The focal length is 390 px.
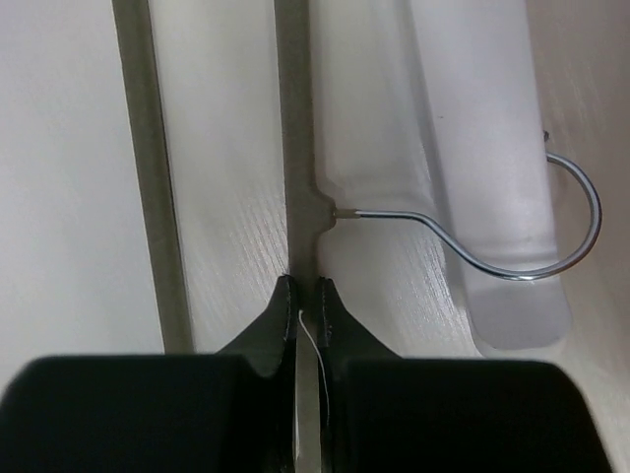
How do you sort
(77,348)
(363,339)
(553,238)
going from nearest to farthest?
(363,339) → (553,238) → (77,348)

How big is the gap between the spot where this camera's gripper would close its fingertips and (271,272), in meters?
0.017

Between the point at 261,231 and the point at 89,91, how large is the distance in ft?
0.276

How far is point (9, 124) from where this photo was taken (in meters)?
0.152

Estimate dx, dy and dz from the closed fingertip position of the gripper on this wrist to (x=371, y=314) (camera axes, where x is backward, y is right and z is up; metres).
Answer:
(-0.001, 0.024, -0.010)

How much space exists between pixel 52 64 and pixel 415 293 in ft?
0.533

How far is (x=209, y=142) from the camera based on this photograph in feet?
0.468

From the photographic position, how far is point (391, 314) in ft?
0.491

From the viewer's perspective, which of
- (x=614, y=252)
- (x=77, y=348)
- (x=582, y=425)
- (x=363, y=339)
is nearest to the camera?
(x=582, y=425)

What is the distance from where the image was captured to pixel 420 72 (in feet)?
0.382

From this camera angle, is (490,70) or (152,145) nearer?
(490,70)

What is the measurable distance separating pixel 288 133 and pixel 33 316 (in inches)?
5.72

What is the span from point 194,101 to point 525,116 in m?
0.110

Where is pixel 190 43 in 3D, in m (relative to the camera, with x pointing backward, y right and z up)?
(-0.135, -0.045, 0.069)

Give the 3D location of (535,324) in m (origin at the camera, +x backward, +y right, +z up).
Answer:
(-0.116, 0.067, -0.026)

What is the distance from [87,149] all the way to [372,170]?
0.367ft

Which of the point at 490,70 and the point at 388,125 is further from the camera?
the point at 388,125

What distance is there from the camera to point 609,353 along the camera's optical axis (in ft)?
0.465

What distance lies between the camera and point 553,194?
125mm

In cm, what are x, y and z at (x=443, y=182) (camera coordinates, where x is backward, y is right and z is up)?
(-12.2, 4.0, 1.8)

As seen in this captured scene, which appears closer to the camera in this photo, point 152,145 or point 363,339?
point 363,339

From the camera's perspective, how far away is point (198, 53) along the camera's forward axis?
135 mm

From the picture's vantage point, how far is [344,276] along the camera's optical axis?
0.148 m

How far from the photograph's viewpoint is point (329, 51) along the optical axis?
0.422 ft

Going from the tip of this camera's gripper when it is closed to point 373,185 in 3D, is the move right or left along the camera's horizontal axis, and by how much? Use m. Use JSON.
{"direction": "right", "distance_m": 0.022}

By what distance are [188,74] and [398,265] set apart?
10.4 cm

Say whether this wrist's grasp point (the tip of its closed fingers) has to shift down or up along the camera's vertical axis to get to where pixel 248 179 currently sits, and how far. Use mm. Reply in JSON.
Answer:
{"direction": "up", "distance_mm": 42}
